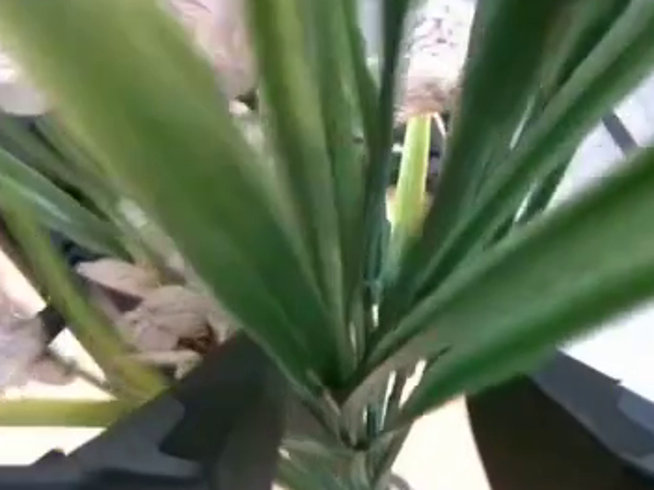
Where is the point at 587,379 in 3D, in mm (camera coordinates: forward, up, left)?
(76, -17, -33)

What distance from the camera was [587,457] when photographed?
65 millimetres

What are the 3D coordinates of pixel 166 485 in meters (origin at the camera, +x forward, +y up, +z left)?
(0.051, -0.020, 0.014)

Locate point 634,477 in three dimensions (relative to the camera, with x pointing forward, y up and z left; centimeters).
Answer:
(5.7, -2.2, -2.9)

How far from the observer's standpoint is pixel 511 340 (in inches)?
3.11

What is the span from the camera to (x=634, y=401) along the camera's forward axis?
70 millimetres

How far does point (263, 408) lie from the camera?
0.081 m

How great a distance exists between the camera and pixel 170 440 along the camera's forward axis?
6.1cm

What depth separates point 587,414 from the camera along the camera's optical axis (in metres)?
0.067

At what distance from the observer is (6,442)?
1.089ft

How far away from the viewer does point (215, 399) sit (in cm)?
7.0

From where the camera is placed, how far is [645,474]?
56 millimetres
